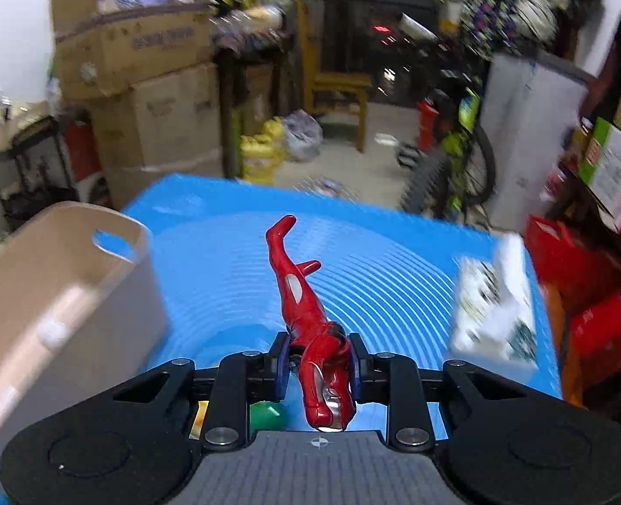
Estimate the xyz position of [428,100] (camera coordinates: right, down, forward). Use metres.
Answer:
(0.743, -0.986, 1.817)

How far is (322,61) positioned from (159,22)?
182.3 cm

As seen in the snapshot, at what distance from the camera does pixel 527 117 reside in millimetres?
981

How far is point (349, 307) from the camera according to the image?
1.191 ft

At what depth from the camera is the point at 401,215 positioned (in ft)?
1.681

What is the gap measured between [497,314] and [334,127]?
7.185 feet

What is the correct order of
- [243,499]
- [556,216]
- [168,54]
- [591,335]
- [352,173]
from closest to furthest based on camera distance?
1. [243,499]
2. [591,335]
3. [168,54]
4. [556,216]
5. [352,173]

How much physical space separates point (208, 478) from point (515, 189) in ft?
4.853

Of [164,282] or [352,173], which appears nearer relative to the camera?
[164,282]

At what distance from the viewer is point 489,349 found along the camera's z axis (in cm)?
25.4

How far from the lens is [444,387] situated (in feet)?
0.272

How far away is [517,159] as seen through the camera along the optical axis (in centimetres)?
110.0

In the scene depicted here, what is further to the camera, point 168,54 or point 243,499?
point 168,54

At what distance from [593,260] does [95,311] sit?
109.9 centimetres

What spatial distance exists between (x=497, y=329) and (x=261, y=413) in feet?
0.699

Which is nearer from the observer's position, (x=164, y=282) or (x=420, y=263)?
(x=164, y=282)

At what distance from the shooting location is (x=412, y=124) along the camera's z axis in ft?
7.970

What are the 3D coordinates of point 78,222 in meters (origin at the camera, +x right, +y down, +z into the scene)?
(-0.280, -0.039, 0.316)

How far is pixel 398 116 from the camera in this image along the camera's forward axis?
2.597m

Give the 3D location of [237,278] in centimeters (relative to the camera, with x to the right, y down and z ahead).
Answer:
(-9.1, 3.2, 39.4)

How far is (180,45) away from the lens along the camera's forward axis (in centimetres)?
80.3

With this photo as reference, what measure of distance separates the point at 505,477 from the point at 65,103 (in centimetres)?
125.8

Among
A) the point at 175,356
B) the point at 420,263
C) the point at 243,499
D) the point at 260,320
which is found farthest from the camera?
the point at 420,263
